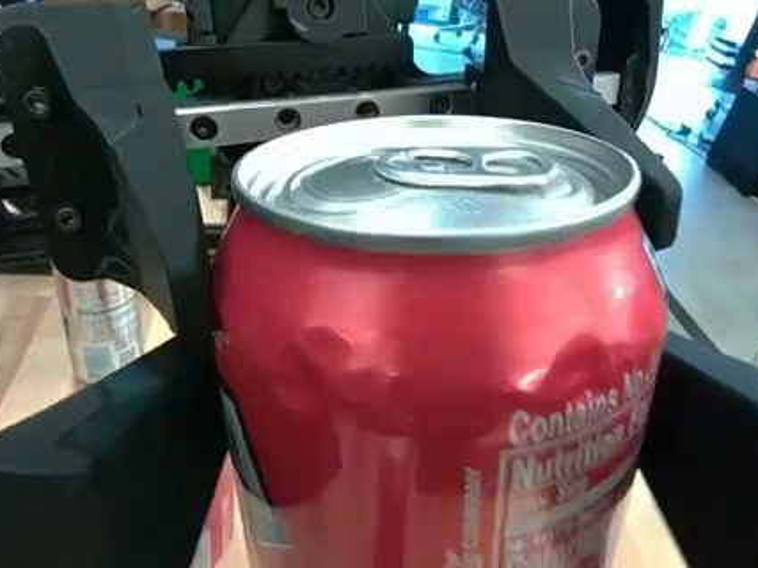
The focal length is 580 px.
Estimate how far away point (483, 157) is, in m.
0.087
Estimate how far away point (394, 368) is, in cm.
6.5
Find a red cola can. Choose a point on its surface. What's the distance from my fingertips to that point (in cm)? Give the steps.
Where the fingertips would meet: at (437, 342), depth ≈ 10.9 cm
Red cola can: at (442, 293), depth ≈ 6.6 cm
Forward = object depth - fingertip depth = 6.6 - 10.9 = -4.3 cm
Right of the fingertips ≈ -0.4 cm
Down from the fingertips ≈ -1.3 cm
Distance = sqrt(forward^2 + right^2 + down^2) = sqrt((-4.3)^2 + (-0.4)^2 + (-1.3)^2) = 4.5 cm
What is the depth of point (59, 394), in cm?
42.5
